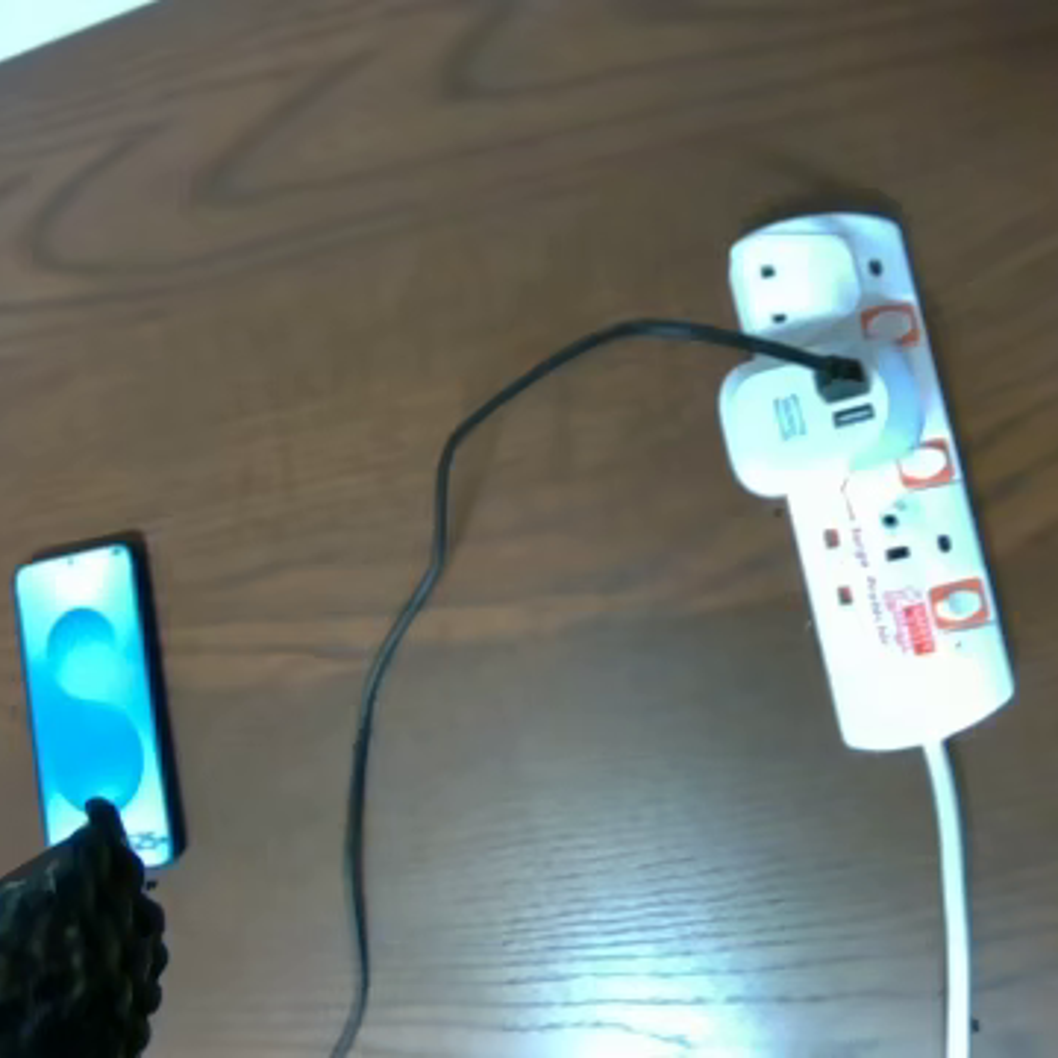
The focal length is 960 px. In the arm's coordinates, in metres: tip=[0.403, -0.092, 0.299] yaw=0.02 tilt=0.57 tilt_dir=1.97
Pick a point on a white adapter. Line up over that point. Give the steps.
White adapter: at (853, 456)
Going straight down, the gripper lands at: (764, 680)
Offset right in the image ≈ 0.036 m
Offset up in the image ≈ 0.081 m
Image right, in the arm's axes = (cos(yaw), sin(yaw)) = (cos(0.02), sin(0.02)) = (1.000, 0.020)
Image up, in the arm's axes = (-sin(yaw), cos(yaw)) = (-0.020, 1.000)
Move = offset right × image right + offset up × image up = 0.036 × (1.000, 0.020) + 0.081 × (-0.020, 1.000) = (0.034, 0.082) m
Target = tip + move = (0.403, -0.092) + (0.034, 0.082) = (0.437, -0.010) m
Distance to move = √(0.034² + 0.082²) = 0.089 m
Already lined up (within 0.02 m)? 0.089 ≥ 0.02, so no
